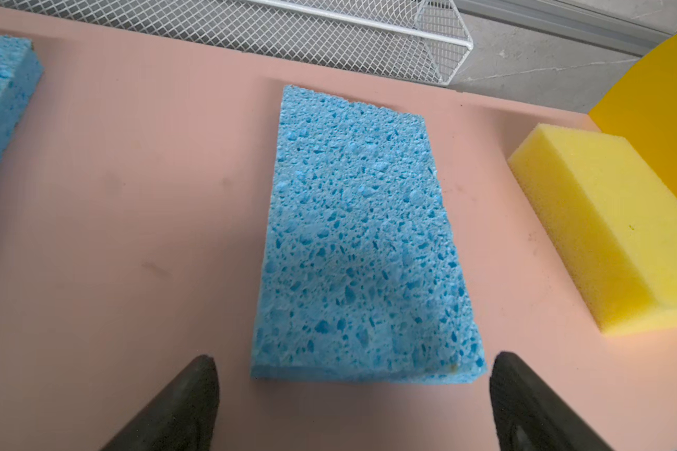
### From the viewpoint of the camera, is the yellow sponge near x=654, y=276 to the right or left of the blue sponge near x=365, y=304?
right

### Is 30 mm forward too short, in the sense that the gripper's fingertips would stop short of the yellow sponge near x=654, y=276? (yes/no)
yes

